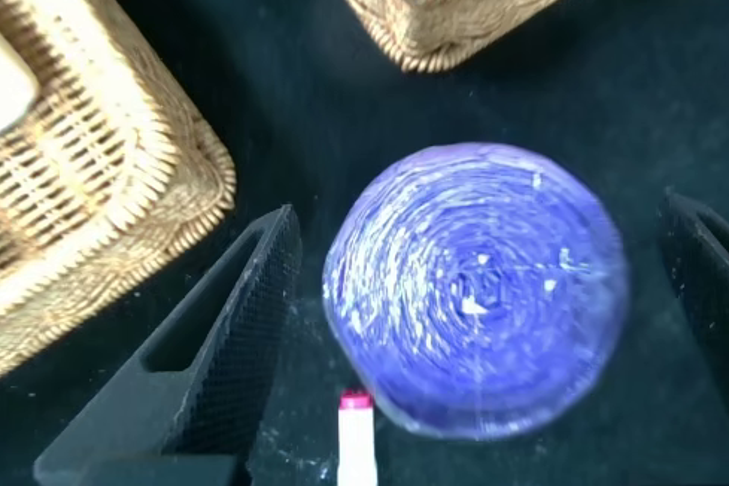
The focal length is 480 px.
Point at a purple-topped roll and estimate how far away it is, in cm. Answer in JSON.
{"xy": [479, 282], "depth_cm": 9.6}
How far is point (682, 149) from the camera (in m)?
0.226
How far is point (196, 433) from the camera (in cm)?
7.1
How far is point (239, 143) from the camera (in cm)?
20.5
